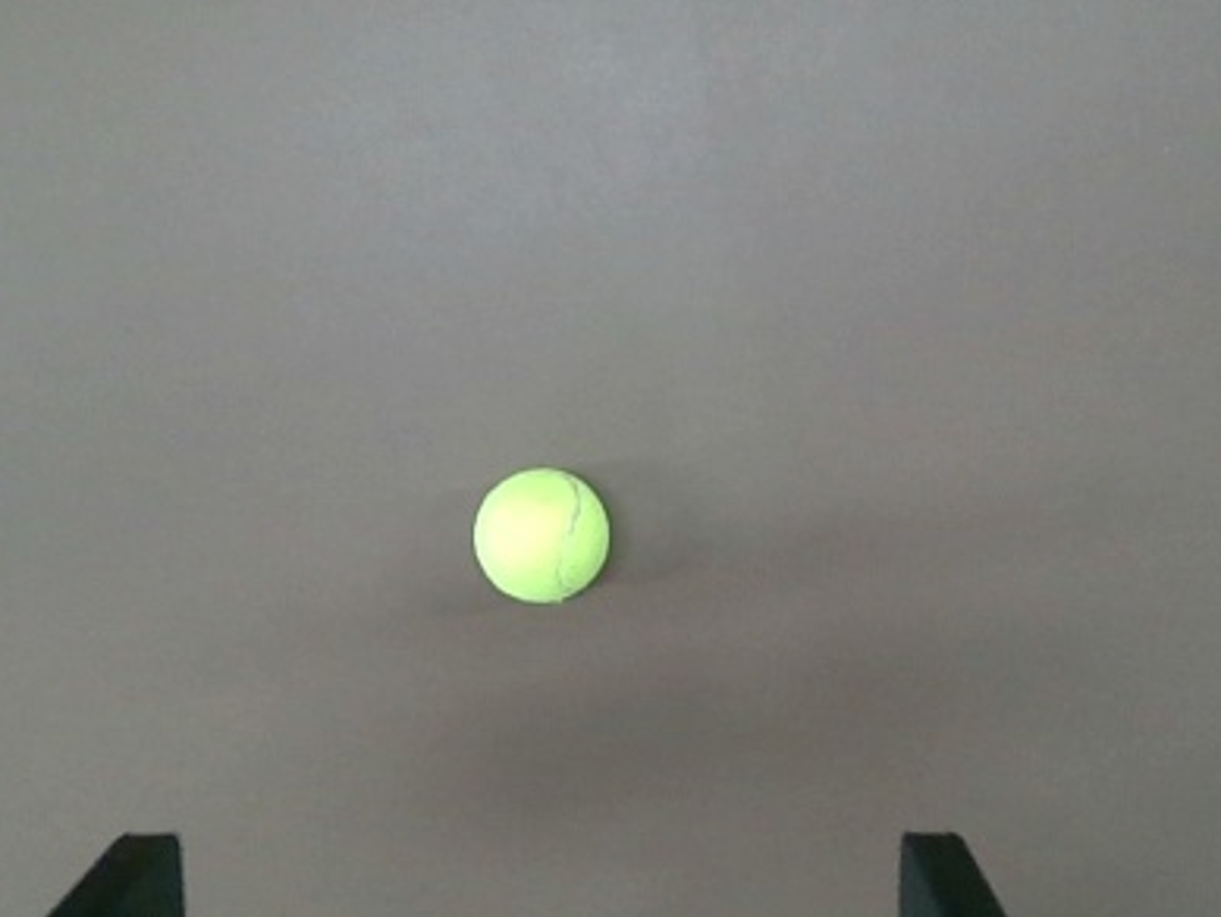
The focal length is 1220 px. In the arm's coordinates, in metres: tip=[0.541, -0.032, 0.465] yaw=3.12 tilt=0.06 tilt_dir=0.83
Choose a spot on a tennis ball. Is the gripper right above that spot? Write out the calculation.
Tennis ball: pixel (538, 529)
Spot straight below the gripper: (638, 394)
Error right in the picture ≈ -0.048 m
Error up in the picture ≈ -0.056 m
Picture right, in the arm's axes = (cos(yaw), sin(yaw)) = (cos(3.12), sin(3.12)) = (-1.000, 0.022)
Picture up, in the arm's axes = (-sin(yaw), cos(yaw)) = (-0.022, -1.000)
Move = error right × picture right + error up × picture up = -0.048 × (-1.000, 0.022) + (-0.056) × (-0.022, -1.000) = (0.049, 0.055) m
Goal = tip + move = (0.541, -0.032) + (0.049, 0.055) = (0.590, 0.023) m
Distance to move = √(0.049² + 0.055²) = 0.074 m
Lined up (within 0.02 m)? 0.074 ≥ 0.02, so no
